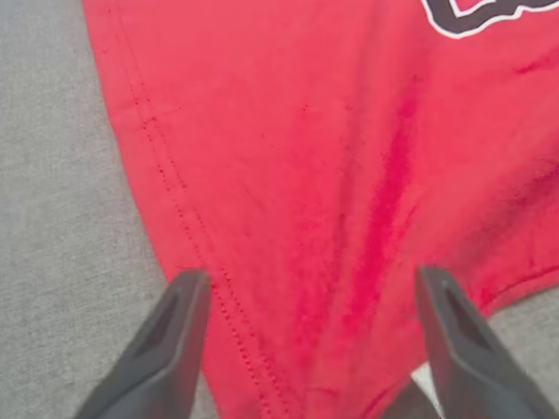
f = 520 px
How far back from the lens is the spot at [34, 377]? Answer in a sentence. Looking through the camera, the spot at [34, 377] is about 6.4 in away.
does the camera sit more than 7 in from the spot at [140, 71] yes
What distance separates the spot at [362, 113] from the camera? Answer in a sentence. The spot at [362, 113] appears at a camera distance of 7.7 in.
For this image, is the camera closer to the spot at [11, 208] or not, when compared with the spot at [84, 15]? yes
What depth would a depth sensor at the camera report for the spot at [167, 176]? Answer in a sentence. In this image, the depth of the spot at [167, 176] is roughly 7.8 in.
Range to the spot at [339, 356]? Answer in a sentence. The range from the camera to the spot at [339, 356] is 5.6 in.
